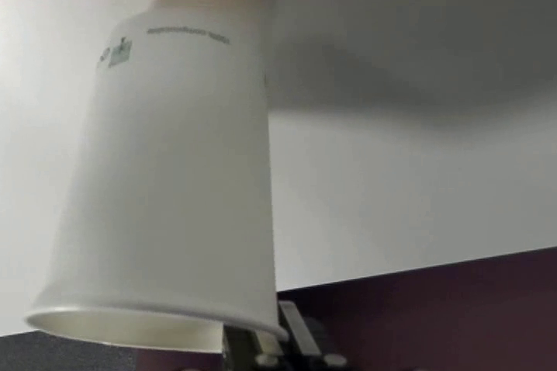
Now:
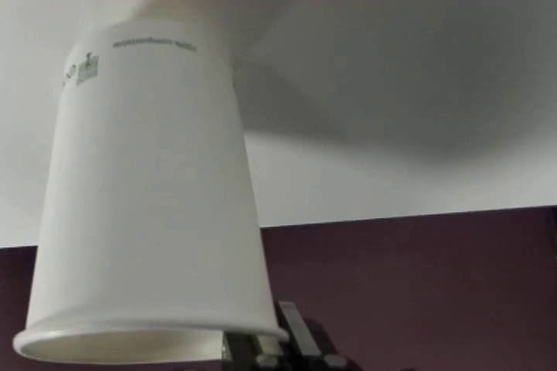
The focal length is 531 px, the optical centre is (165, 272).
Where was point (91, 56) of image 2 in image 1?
moved
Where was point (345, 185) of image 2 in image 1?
[502, 216]
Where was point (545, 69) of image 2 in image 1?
out of view
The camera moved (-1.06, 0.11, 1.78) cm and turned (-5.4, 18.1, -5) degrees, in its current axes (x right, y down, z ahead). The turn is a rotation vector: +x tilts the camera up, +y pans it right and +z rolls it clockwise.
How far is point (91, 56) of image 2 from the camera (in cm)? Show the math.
In image 1: it moved, so can't triangulate
Depth ~ 16.6 cm
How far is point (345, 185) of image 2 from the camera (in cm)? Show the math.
In image 1: (502, 216)
Lens distortion: small
Corrected for the turn = (502, 216) rotated by (5.4, -18.1, 5) degrees = (308, 195)
Parallax in x = 308 - 345 = -37 px
Pixels from centre = 308 - 165 = 143 px
Depth = (focal length * move right - pixels from centre * move ahead) / parallax = (531 * (-1.06) - 143 * 1.78) / (-37) = (-562.86 - 254.54) / (-37) = -817.4 / (-37) = 22.1 cm
